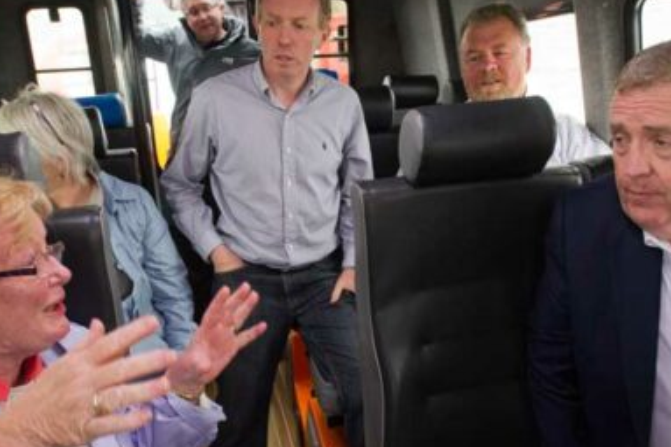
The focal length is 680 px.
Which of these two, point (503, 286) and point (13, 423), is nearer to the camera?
point (13, 423)

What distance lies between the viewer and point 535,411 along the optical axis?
1625 mm

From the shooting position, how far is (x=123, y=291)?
2.18 meters

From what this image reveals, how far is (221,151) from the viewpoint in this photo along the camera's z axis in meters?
2.33

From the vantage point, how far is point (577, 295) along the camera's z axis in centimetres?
149

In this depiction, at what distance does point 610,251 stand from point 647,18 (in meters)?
2.69

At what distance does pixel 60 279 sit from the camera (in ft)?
4.09

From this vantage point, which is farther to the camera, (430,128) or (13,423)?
(430,128)

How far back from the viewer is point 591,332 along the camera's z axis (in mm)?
1476

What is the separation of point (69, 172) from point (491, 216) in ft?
4.70

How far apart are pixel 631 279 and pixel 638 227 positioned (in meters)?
0.12

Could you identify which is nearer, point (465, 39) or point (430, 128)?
point (430, 128)

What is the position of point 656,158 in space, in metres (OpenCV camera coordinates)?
(0.63, -0.13, 1.36)

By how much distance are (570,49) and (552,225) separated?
3357 mm

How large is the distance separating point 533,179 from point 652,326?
1.51 ft

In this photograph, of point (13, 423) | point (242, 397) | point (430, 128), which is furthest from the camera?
point (242, 397)

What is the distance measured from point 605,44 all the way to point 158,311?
9.17ft

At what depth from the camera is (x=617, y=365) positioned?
145cm

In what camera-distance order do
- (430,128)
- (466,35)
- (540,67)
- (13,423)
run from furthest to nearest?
(540,67)
(466,35)
(430,128)
(13,423)

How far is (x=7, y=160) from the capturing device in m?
1.64

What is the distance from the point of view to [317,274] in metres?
2.31

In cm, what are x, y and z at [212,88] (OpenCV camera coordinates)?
(-41, -45, 232)

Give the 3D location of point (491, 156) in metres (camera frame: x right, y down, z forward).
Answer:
(0.37, -0.15, 1.62)
